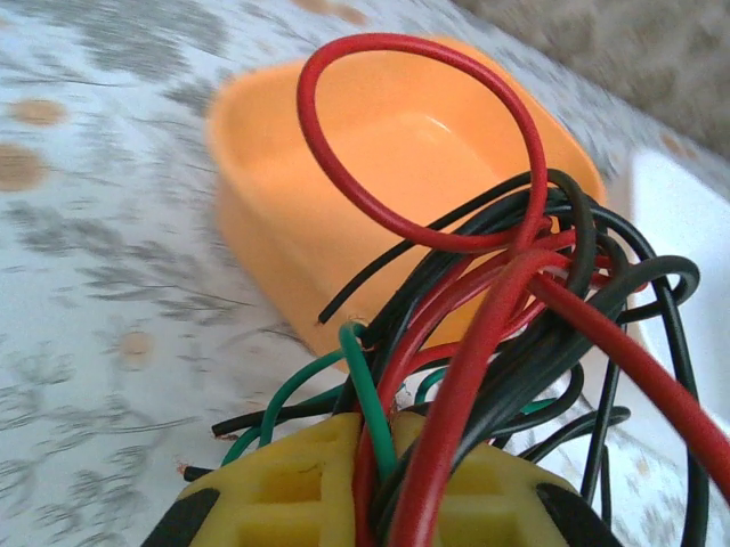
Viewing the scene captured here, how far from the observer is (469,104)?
13.42 inches

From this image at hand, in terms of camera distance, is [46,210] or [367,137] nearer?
[46,210]

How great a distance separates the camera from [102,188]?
216mm

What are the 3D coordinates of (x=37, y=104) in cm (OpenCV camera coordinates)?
(-16.9, -8.6, 22.3)

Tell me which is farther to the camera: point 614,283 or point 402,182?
point 402,182

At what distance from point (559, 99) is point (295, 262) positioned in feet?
1.501

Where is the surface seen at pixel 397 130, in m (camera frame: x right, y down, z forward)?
(0.022, -0.108, 0.334)

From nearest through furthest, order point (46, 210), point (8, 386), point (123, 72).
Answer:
1. point (8, 386)
2. point (46, 210)
3. point (123, 72)

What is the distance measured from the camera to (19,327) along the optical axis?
173 millimetres

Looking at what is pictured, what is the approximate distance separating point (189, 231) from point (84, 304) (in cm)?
5.9

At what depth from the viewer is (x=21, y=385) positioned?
164mm

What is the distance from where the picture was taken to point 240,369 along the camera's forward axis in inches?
7.91

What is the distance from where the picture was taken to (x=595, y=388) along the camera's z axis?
266 mm

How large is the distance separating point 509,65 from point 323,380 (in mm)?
433

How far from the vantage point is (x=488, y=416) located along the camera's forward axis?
63mm

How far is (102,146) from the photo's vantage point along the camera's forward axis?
0.227m

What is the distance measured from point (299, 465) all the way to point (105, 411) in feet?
0.448
